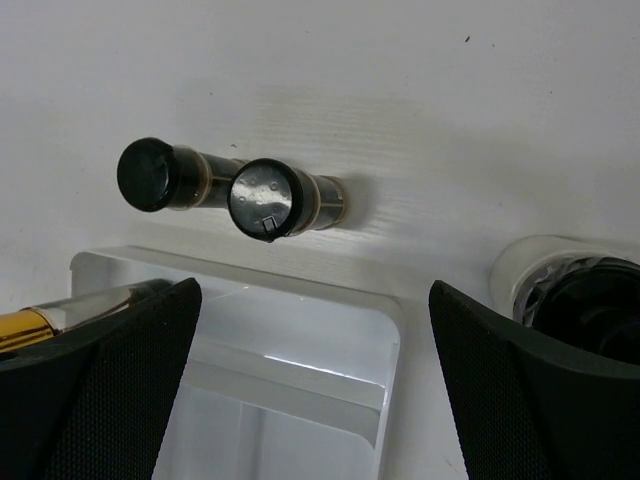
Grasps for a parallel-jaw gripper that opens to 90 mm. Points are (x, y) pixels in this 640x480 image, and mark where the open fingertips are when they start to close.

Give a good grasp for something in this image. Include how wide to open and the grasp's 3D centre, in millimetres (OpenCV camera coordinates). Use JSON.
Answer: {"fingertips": [[281, 258], [290, 144]], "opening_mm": 64, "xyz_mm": [-24, -20, 222]}

